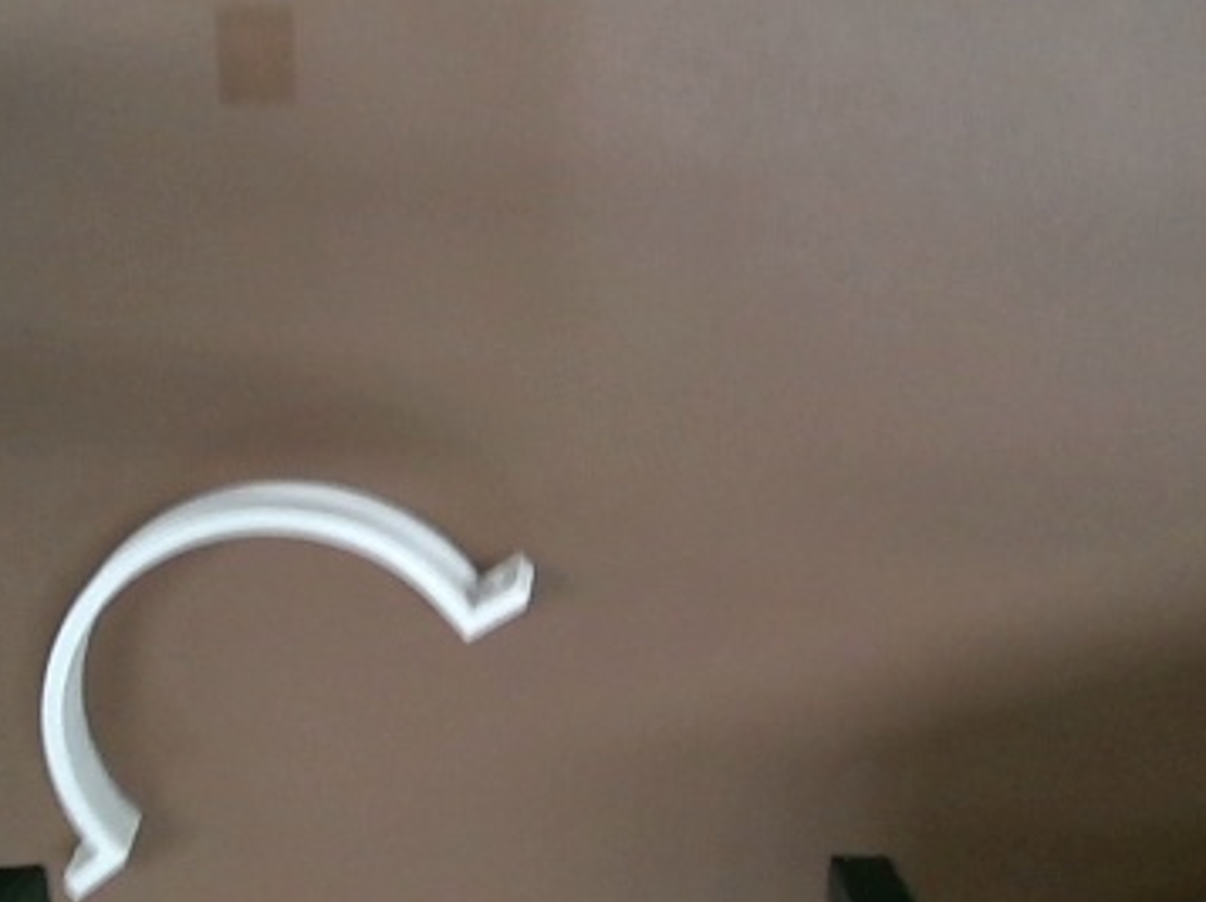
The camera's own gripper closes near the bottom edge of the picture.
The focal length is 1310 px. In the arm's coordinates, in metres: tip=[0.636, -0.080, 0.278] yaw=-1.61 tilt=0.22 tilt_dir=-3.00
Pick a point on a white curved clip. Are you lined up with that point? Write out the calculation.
White curved clip: at (342, 518)
Where the gripper would land: (464, 325)
Gap right in the picture ≈ -0.044 m
Gap up in the picture ≈ -0.064 m
Picture right, in the arm's axes = (cos(yaw), sin(yaw)) = (cos(-1.61), sin(-1.61)) = (-0.039, -0.999)
Picture up, in the arm's axes = (-sin(yaw), cos(yaw)) = (0.999, -0.039)
Move = gap right × picture right + gap up × picture up = -0.044 × (-0.039, -0.999) + (-0.064) × (0.999, -0.039) = (-0.062, 0.046) m
Target = tip + move = (0.636, -0.080) + (-0.062, 0.046) = (0.574, -0.034) m
Distance to move = √((-0.062)² + 0.046²) = 0.077 m
Lined up (within 0.02 m)? 0.077 ≥ 0.02, so no
